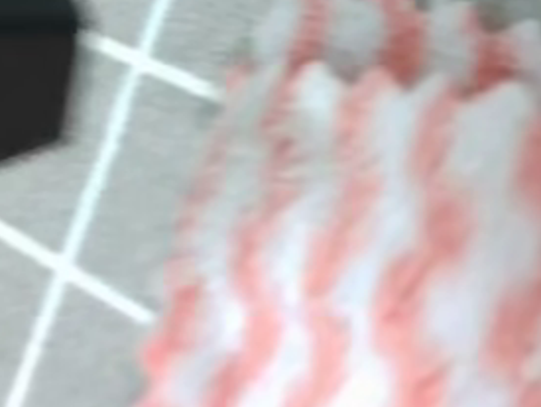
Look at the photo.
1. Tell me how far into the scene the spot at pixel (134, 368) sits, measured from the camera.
0.202 m.
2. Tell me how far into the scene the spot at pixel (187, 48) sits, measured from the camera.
0.199 m.
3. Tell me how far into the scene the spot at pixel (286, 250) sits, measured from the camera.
0.185 m.
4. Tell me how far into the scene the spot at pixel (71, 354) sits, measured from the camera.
0.209 m.
